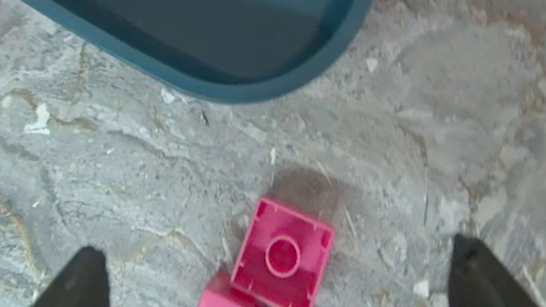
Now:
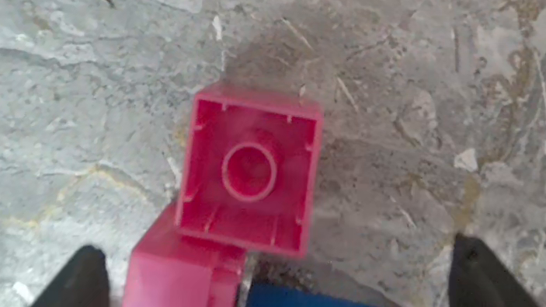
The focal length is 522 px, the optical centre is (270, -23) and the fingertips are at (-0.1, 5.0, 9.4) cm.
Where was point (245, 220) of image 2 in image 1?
[274, 289]
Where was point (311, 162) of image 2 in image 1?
[323, 260]
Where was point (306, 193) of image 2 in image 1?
[316, 280]
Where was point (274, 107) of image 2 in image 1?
[305, 217]
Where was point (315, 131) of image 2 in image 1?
[329, 240]
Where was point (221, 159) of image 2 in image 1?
[266, 244]
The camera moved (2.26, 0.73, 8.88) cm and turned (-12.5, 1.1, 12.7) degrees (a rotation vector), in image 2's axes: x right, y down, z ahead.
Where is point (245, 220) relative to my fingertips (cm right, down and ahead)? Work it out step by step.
In image 1: (274, 289)
Lens distortion: small, but non-square pixels can throw off triangulation
Depth ~ 12.7 cm
Right of the camera ~ -0.6 cm
Down from the camera ~ 5.6 cm
Offset = (right, down, depth) - fingertips = (-0.6, 5.6, 12.7) - (-0.1, 5.0, 9.4) = (-0.5, 0.6, 3.3) cm
Between the fingers? no
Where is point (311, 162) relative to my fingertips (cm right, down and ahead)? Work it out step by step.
In image 1: (323, 260)
Lens distortion: small, but non-square pixels can throw off triangulation
Depth ~ 12.2 cm
Right of the camera ~ 1.0 cm
Down from the camera ~ 4.1 cm
Offset = (right, down, depth) - fingertips = (1.0, 4.1, 12.2) - (-0.1, 5.0, 9.4) = (1.1, -0.9, 2.8) cm
Between the fingers? no
